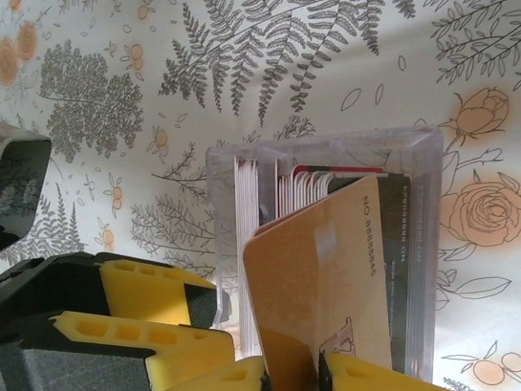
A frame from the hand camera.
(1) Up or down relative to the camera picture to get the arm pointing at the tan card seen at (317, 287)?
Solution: up
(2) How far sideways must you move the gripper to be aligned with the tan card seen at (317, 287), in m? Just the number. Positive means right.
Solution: 0.006
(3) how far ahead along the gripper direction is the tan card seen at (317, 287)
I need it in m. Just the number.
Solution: 0.012
